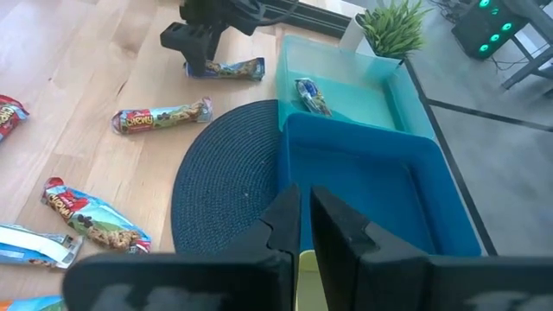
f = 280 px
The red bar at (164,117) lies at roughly 38.2 cm from the camera.
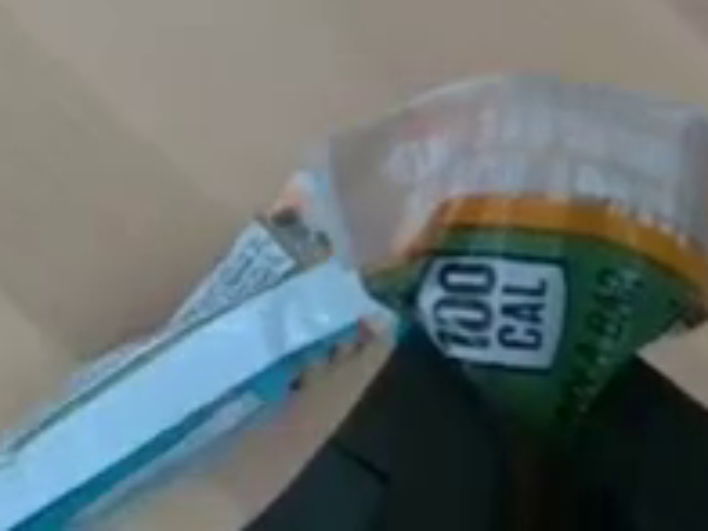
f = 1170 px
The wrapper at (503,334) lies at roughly 8.8 cm from the camera.
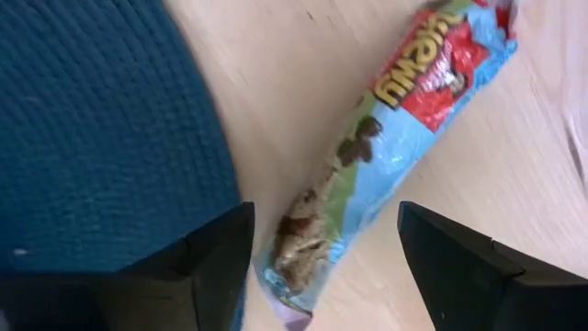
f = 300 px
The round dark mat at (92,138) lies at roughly 11.0 cm from the camera.
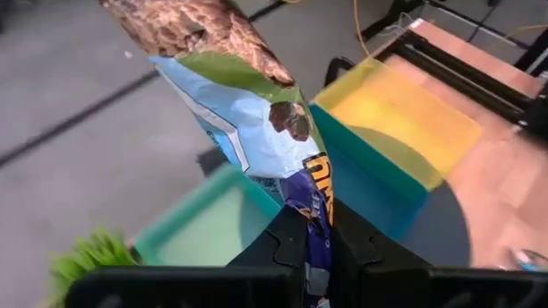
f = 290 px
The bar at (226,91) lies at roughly 8.3 cm from the camera.
